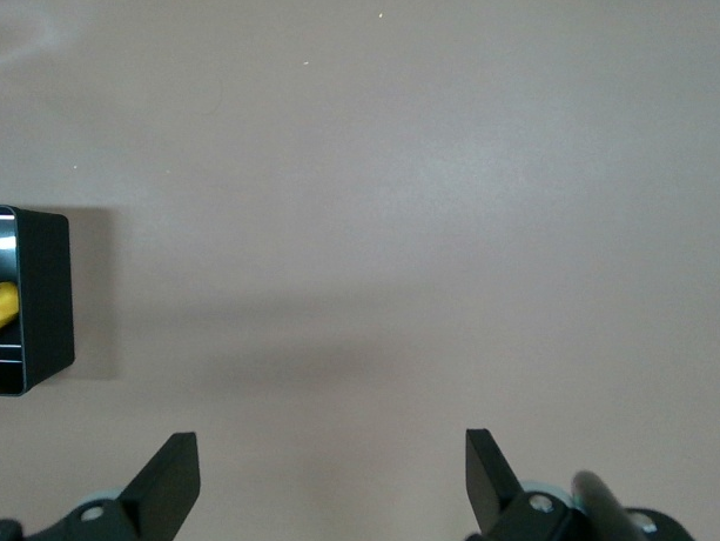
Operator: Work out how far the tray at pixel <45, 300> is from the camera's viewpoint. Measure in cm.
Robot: 60 cm
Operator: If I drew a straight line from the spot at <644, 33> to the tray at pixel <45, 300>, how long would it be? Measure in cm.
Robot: 84 cm
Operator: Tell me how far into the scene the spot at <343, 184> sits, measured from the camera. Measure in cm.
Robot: 61 cm
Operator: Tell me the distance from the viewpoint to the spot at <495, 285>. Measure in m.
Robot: 0.61 m
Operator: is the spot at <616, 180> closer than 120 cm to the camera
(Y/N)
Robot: Y
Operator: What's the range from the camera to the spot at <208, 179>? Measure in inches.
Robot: 25 in
